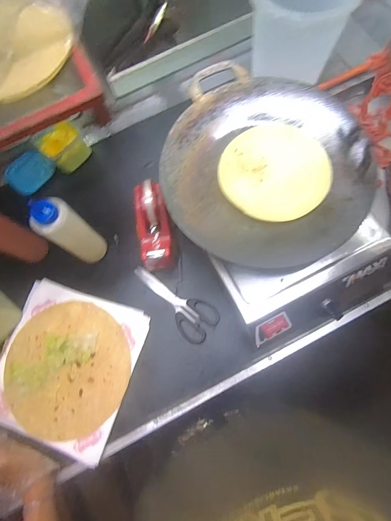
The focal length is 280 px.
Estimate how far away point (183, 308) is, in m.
0.558
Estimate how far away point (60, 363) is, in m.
0.522
